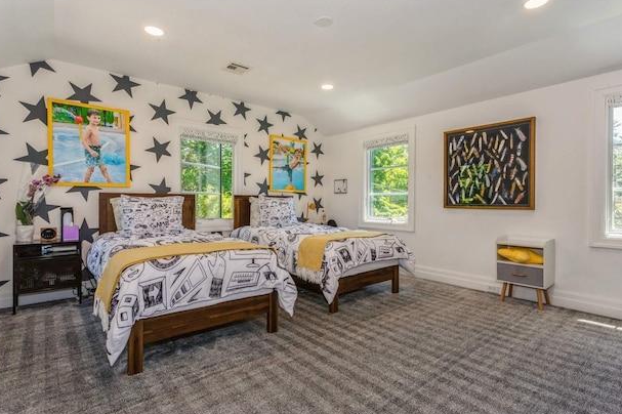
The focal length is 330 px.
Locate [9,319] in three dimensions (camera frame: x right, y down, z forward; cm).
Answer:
(-274, 102, 304)

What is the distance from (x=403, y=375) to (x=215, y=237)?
7.53 ft

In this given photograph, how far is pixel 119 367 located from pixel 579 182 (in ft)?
14.2

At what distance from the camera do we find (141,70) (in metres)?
3.87

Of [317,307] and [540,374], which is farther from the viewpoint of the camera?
[317,307]

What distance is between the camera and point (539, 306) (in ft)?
10.8

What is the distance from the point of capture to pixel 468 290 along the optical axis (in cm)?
404

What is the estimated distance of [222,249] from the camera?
2.58 m

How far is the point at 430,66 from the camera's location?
358 cm

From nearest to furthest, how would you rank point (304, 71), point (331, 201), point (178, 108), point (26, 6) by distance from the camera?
1. point (26, 6)
2. point (304, 71)
3. point (178, 108)
4. point (331, 201)

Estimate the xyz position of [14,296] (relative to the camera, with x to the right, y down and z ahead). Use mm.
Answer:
(-2793, 848, 3150)

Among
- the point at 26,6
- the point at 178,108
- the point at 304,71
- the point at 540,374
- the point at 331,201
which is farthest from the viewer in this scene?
the point at 331,201

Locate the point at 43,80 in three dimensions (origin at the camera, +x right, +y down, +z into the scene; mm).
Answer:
(-2853, -1349, 3587)

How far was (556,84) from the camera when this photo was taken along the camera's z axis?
135 inches

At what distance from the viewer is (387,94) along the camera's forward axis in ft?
14.8

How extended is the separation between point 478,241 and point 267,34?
3378 mm

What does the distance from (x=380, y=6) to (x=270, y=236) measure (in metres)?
2.65

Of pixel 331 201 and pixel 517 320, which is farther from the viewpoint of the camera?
pixel 331 201

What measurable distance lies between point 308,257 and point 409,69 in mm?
2357

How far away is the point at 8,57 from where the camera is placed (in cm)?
320

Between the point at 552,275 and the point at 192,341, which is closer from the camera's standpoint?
the point at 192,341

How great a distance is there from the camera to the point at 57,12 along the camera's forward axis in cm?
265

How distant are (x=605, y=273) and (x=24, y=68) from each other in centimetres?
620
